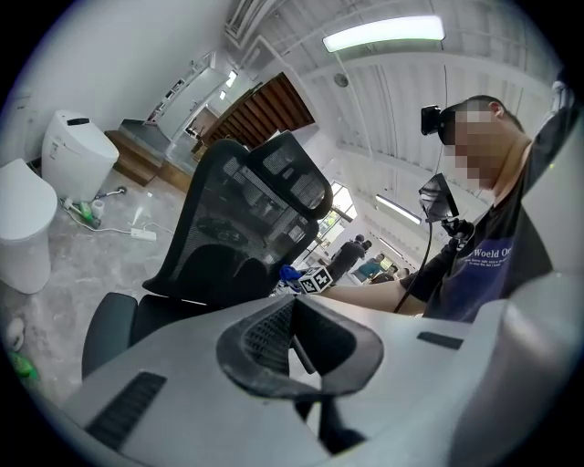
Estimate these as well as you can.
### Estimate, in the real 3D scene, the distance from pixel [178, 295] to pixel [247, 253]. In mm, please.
311 millimetres

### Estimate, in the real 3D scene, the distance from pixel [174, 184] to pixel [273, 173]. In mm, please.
2252 millimetres

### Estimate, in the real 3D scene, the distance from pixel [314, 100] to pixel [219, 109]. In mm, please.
5676 millimetres

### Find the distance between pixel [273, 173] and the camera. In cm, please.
41.9 centimetres

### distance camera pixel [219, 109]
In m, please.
4.727 metres

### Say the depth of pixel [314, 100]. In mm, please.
1959 millimetres

